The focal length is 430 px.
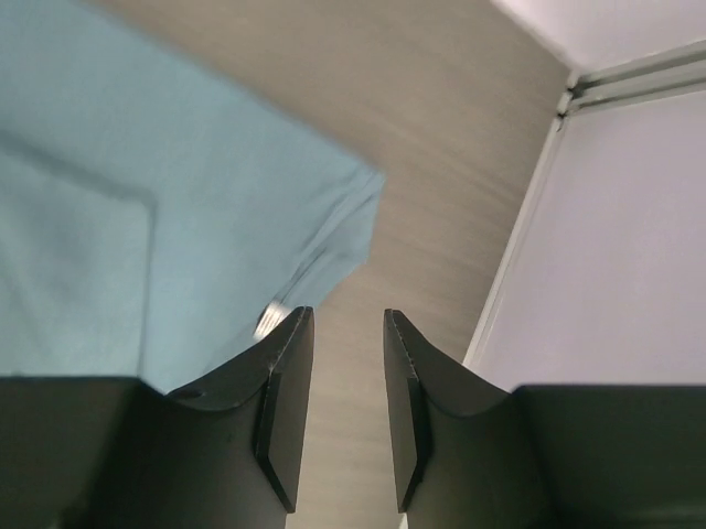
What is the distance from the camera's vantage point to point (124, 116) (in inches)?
10.62

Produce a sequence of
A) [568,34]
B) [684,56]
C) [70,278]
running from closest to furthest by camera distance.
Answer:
[70,278] → [684,56] → [568,34]

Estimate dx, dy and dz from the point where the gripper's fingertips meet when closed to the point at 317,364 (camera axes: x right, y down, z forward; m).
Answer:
(-0.028, 0.064, 0.206)

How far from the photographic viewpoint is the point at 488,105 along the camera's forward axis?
0.389 meters

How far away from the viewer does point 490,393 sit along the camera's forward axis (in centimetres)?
7.5

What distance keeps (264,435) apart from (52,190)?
0.265 m

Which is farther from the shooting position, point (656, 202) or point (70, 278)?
point (656, 202)

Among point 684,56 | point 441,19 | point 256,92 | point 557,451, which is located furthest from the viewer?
point 684,56

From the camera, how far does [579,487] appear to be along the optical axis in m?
0.030

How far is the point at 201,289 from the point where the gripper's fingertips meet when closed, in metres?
0.188

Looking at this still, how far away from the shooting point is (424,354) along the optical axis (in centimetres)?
10.0

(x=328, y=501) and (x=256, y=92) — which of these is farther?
(x=328, y=501)

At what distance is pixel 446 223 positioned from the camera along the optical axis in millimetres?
389

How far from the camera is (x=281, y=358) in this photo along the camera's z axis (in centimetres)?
9.5

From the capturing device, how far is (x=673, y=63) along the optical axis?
0.393 metres

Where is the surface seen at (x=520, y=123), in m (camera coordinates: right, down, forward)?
(0.157, -0.133, 0.409)

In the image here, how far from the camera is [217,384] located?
0.260 ft

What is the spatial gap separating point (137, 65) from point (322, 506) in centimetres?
37.4

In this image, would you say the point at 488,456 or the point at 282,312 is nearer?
the point at 488,456

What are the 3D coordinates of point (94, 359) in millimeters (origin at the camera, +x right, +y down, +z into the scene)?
(-172, 63, 284)

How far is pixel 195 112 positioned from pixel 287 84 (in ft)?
0.225

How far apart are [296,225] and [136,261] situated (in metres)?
0.112

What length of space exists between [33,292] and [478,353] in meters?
0.373

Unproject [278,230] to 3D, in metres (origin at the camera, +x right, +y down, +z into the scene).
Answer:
(-0.056, -0.025, 0.321)

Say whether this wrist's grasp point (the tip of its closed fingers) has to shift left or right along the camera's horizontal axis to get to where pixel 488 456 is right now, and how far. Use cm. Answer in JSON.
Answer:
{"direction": "right", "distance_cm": 1.7}

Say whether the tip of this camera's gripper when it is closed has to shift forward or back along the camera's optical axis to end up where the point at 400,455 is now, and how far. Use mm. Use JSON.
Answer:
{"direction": "back", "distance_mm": 57}

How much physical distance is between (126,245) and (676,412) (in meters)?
0.304
